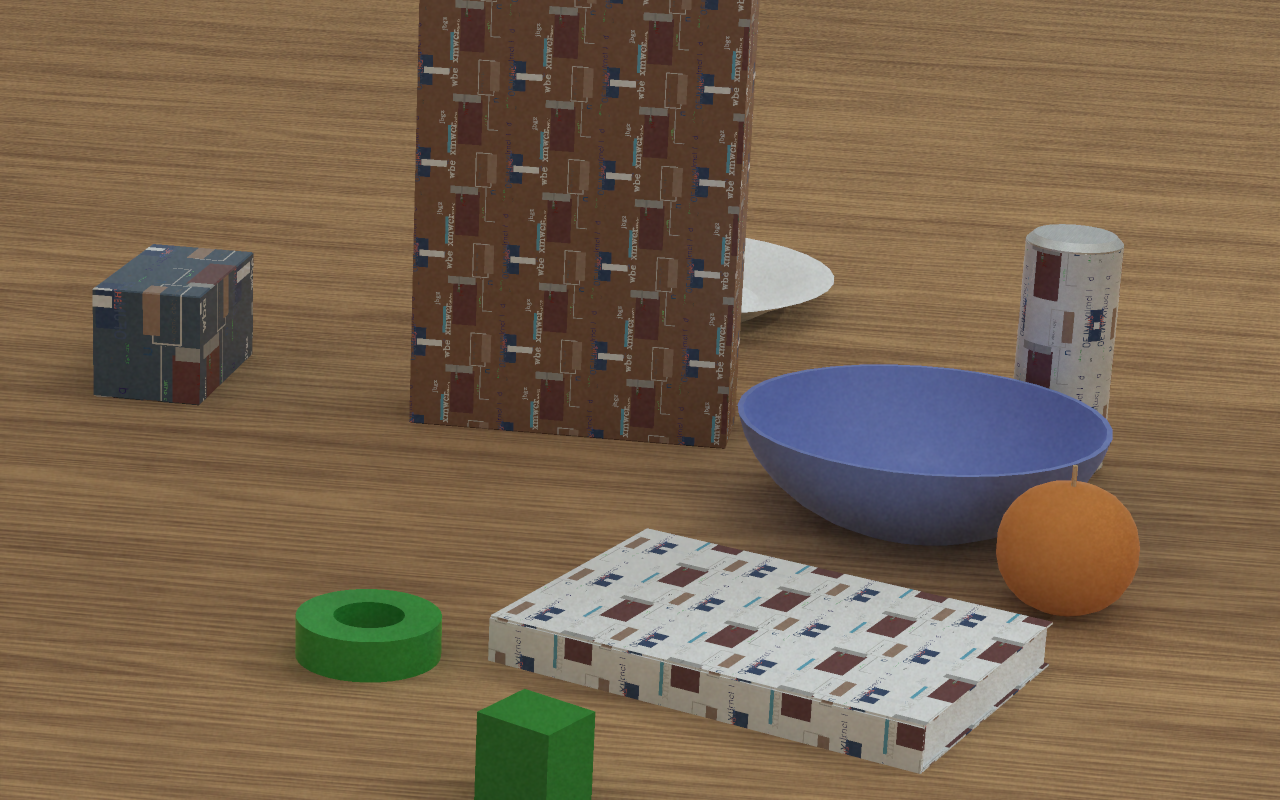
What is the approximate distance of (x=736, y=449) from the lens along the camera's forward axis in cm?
159.2

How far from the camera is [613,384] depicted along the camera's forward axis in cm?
158.8

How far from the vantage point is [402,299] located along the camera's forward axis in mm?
1866

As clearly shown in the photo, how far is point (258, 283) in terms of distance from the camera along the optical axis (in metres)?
1.888

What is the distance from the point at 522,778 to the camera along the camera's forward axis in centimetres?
111.9

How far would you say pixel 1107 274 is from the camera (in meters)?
1.532

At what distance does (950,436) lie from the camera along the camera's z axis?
1.557 meters

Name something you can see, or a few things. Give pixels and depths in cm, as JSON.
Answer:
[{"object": "bowl", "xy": [918, 440], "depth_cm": 155.8}]

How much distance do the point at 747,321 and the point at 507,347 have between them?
30.1cm

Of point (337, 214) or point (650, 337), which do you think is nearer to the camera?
point (650, 337)

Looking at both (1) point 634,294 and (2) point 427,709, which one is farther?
(1) point 634,294

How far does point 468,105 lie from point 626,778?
0.509 meters

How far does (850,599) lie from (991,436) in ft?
0.867

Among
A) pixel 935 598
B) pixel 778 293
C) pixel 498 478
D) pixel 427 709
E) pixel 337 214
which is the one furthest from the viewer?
pixel 337 214

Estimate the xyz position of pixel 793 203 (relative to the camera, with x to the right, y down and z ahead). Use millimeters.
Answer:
(118, -151, 2191)

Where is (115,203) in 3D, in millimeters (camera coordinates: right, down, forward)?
(-385, -144, 2087)

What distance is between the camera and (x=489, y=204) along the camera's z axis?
1.568m

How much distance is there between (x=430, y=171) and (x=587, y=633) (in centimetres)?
39.6
